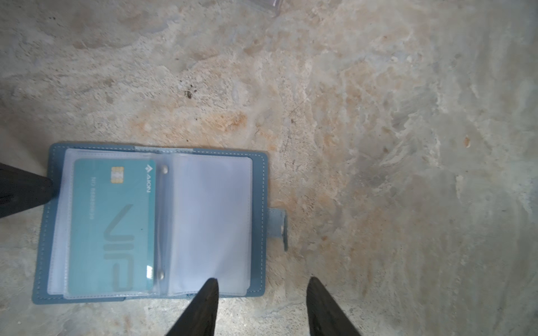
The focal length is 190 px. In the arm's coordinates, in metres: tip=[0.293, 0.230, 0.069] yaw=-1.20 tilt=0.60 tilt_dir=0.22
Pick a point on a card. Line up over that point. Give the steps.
Card: pixel (113, 208)
Going straight down, the gripper lands at: (250, 259)
Error right in the picture ≈ -0.097 m
Error up in the picture ≈ 0.038 m
Picture right, in the arm's axes = (cos(yaw), sin(yaw)) = (cos(-1.20), sin(-1.20)) = (0.362, -0.932)
Picture up, in the arm's axes = (-sin(yaw), cos(yaw)) = (0.932, 0.362)
Move = error right × picture right + error up × picture up = -0.097 × (0.362, -0.932) + 0.038 × (0.932, 0.362) = (0.000, 0.104) m
Target = tip + move = (0.293, 0.230) + (0.000, 0.104) = (0.293, 0.334) m
Distance to move = √(0.000² + 0.104²) = 0.104 m
Lined up before the move (within 0.02 m)? 0.104 ≥ 0.02, so no
